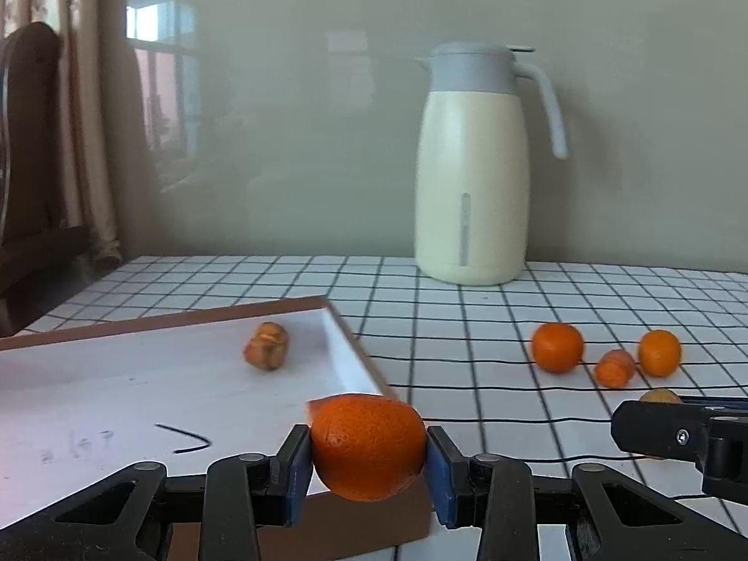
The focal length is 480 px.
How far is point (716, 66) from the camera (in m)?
0.481
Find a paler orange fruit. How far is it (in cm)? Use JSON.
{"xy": [367, 441], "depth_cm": 13.1}
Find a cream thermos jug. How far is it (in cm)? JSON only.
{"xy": [472, 189], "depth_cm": 47.6}
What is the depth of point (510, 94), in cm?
45.3
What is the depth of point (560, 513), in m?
0.089
